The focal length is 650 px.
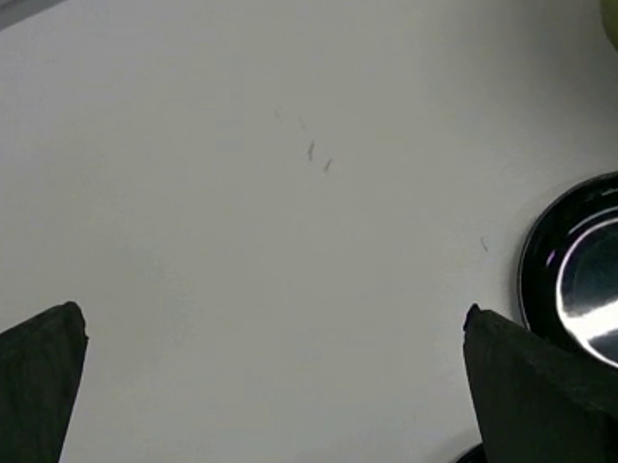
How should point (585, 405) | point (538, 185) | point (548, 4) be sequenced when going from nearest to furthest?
point (585, 405)
point (538, 185)
point (548, 4)

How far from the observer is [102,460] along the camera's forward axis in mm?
430

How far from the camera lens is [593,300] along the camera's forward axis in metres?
0.401

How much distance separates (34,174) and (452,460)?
36.6 centimetres

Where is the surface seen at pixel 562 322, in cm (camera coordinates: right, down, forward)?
(15.5, 5.6, 40.0)

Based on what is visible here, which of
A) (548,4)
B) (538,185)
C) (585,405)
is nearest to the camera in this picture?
(585,405)

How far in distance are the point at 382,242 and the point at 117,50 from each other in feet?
0.865

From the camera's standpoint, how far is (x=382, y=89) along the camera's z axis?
470 mm

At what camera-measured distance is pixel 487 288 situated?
41.9 cm

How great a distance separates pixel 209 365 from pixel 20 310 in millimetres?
150

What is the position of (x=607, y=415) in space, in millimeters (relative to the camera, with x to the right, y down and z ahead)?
(39, 24, 86)

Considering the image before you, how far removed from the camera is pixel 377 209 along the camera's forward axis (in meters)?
0.446

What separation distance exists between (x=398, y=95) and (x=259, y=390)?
22.6cm

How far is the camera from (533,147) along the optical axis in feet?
1.442

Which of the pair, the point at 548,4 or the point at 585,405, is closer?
the point at 585,405

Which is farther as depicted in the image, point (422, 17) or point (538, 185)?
point (422, 17)

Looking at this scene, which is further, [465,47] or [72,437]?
[465,47]

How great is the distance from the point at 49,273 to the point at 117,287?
56 millimetres

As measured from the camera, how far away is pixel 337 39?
1.600 feet

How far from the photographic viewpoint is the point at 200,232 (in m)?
0.463

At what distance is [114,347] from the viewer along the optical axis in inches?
17.71

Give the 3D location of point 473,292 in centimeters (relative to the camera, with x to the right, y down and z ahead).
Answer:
(10.6, 3.9, 42.0)

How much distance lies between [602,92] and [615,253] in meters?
0.114
